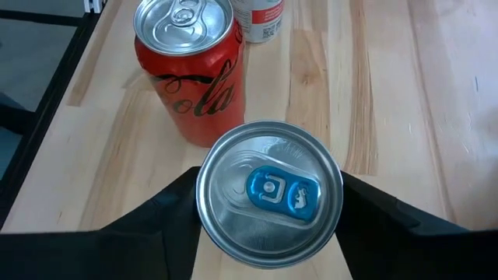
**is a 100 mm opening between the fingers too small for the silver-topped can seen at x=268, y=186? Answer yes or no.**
No.

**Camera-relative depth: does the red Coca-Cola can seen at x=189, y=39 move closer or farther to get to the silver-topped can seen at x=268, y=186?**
closer

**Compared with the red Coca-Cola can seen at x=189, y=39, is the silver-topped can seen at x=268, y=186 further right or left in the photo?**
right

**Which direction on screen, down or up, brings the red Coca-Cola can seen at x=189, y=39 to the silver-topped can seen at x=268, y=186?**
down

